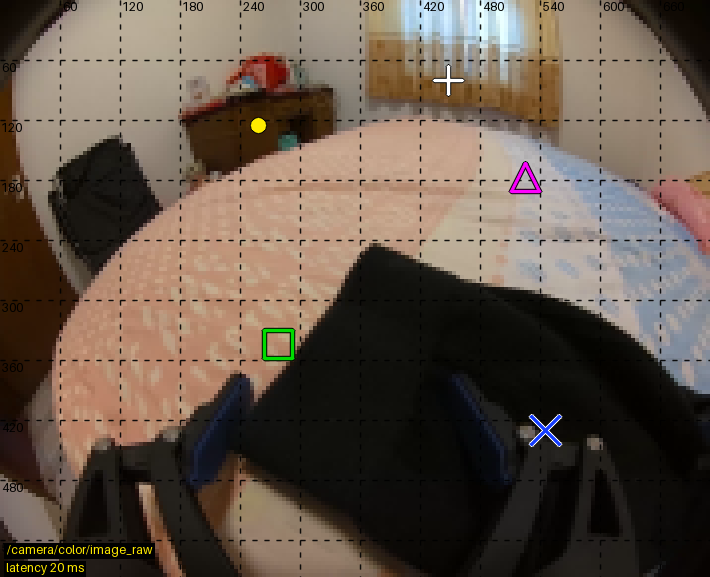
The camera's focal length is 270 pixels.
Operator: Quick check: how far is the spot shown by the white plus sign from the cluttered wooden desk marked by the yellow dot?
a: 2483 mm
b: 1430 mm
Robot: b
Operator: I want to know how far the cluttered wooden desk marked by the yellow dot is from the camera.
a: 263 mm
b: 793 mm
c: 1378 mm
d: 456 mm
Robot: c
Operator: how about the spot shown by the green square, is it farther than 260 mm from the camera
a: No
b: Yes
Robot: a
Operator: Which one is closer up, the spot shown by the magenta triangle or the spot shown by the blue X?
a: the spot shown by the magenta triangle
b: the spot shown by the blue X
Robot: b
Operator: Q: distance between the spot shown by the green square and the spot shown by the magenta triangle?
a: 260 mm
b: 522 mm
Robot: b
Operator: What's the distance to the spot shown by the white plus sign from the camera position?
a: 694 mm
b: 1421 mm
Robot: b
